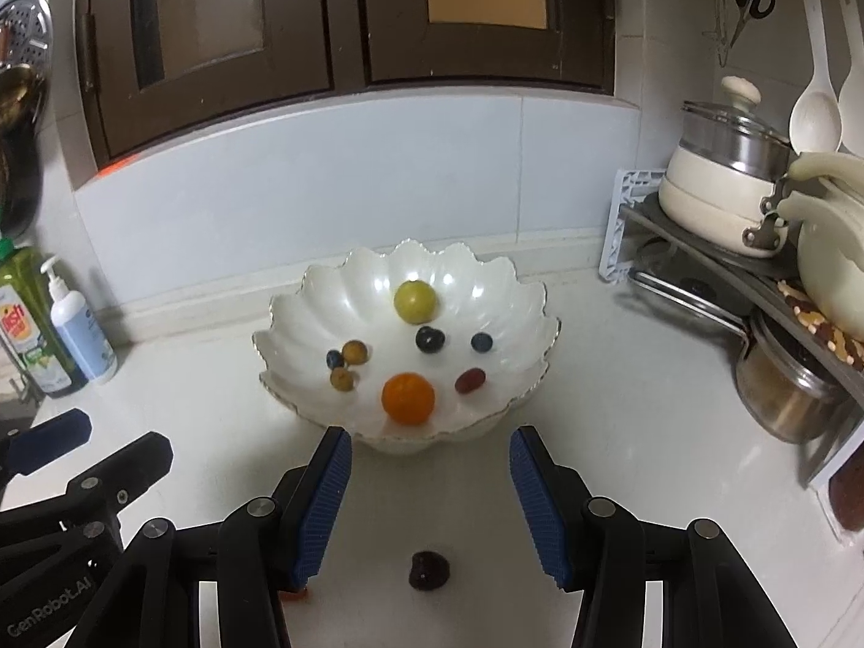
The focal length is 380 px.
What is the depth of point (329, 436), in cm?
11.2
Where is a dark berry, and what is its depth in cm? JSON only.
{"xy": [430, 568], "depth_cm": 21.1}
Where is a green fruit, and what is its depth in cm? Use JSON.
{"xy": [416, 302], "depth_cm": 40.8}
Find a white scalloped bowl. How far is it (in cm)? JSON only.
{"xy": [344, 302], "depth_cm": 43.6}
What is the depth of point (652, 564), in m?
0.06
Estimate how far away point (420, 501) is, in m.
0.27
